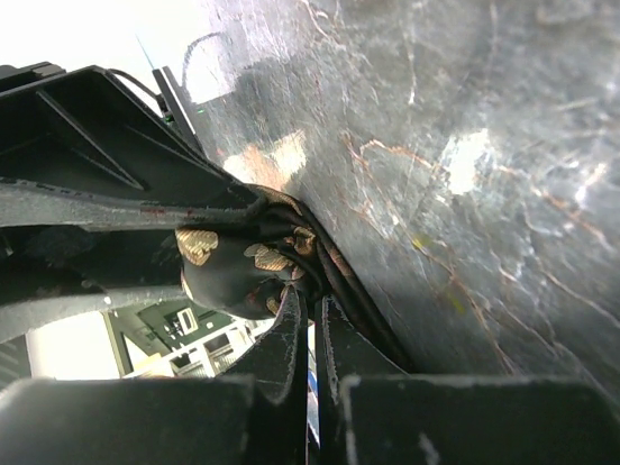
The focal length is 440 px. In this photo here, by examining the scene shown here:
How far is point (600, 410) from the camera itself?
0.033 m

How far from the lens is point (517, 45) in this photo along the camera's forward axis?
0.041 m

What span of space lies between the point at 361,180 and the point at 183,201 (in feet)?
0.229

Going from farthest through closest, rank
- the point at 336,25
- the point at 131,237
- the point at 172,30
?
1. the point at 172,30
2. the point at 131,237
3. the point at 336,25

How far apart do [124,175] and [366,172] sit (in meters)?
0.091

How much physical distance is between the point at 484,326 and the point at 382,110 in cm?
3.8

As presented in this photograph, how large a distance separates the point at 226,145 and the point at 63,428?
23.9cm

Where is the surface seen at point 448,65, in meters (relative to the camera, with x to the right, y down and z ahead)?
(0.016, -0.020, 0.051)

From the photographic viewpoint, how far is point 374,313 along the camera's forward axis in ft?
0.390

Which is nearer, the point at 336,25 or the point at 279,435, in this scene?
the point at 279,435

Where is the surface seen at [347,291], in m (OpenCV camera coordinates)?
(0.011, 0.017, 0.127)

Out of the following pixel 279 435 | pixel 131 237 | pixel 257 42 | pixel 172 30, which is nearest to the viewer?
pixel 279 435

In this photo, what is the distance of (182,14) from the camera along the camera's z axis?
0.683ft

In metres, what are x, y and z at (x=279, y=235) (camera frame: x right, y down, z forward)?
(-0.010, 0.001, 0.141)

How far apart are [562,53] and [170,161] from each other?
136 mm

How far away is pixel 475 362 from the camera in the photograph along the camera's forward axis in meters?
0.078

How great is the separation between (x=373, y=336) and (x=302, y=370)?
0.042 metres

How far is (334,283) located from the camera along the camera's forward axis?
12.9 centimetres

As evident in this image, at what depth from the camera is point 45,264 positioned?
159mm

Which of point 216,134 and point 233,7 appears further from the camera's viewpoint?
point 216,134

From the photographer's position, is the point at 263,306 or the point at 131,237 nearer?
the point at 263,306

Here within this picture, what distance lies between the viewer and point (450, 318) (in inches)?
3.14

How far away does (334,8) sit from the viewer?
7.1cm
